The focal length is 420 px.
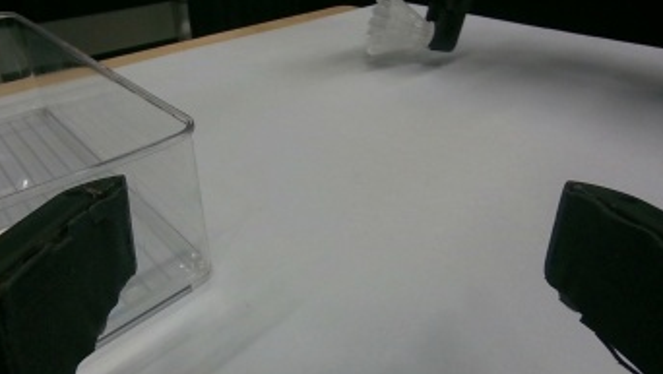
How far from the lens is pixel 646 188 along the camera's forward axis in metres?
0.276

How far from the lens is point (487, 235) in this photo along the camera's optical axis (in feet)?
0.752

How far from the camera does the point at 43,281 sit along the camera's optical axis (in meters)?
0.060

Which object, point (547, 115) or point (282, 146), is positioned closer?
point (282, 146)

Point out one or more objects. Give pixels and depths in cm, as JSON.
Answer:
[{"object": "bin", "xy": [35, 157], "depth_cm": 26.6}]

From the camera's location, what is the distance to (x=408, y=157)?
0.951 feet

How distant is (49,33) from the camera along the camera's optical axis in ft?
0.783

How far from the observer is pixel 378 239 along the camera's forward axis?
0.221 m

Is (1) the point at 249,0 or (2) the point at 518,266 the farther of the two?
(1) the point at 249,0

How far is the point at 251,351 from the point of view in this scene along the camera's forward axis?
0.534 feet

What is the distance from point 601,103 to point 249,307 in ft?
1.191

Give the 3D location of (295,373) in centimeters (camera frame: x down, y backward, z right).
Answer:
(6.9, -15.7, -1.4)

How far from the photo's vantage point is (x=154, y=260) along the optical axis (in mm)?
163

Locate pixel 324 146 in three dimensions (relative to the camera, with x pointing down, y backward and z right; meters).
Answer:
(-0.029, -0.297, -0.005)

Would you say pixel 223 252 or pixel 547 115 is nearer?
pixel 223 252

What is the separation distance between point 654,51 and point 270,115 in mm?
485

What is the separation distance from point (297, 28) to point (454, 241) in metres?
0.407
